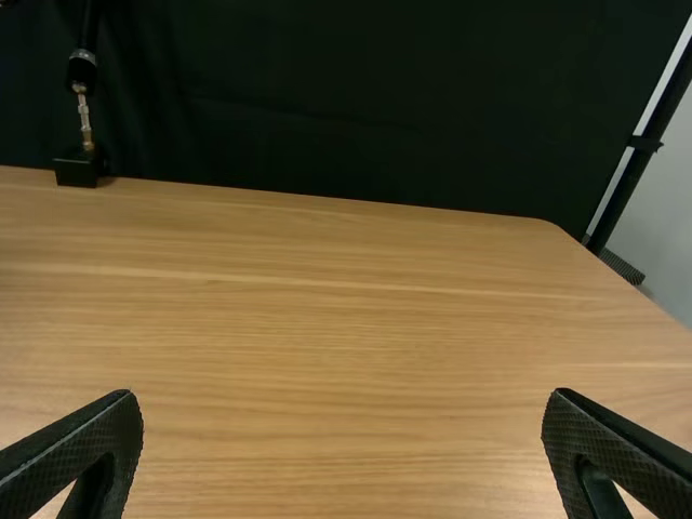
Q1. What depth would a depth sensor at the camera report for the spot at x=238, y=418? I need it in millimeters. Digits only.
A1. 272

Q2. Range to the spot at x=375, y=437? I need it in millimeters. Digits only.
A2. 276

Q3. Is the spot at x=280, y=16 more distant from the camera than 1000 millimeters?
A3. no

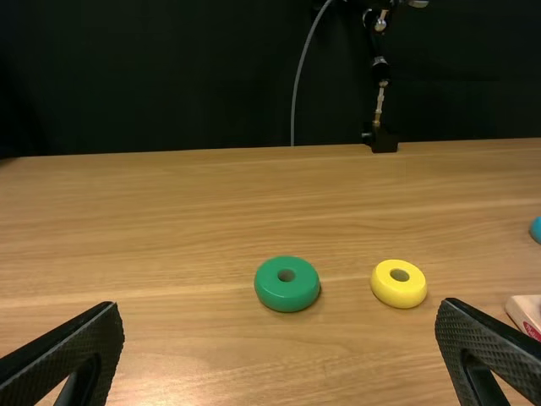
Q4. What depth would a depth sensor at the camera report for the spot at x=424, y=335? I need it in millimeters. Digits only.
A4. 260

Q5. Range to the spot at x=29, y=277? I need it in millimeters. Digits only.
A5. 316

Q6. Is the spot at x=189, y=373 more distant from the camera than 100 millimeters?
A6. yes

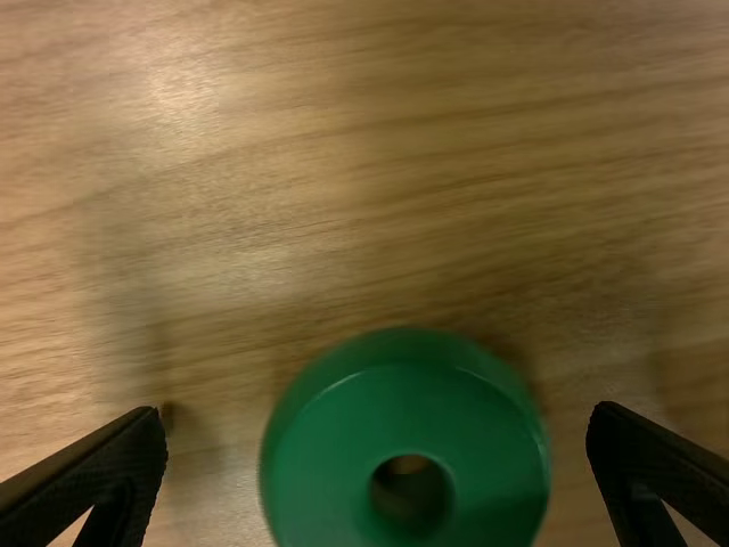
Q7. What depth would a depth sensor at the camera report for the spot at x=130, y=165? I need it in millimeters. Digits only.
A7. 88

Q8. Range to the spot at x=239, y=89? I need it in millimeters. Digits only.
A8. 87

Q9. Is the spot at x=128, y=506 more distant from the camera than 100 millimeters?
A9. no

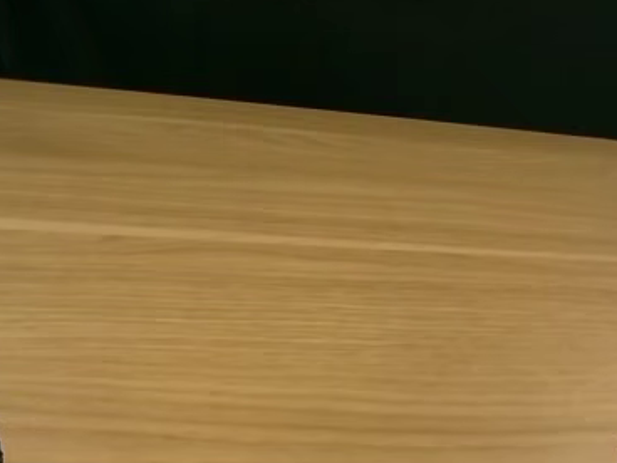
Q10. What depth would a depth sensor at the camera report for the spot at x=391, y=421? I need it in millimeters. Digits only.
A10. 309

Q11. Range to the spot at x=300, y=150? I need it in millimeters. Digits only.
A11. 542

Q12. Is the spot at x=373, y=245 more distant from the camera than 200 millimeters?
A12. yes

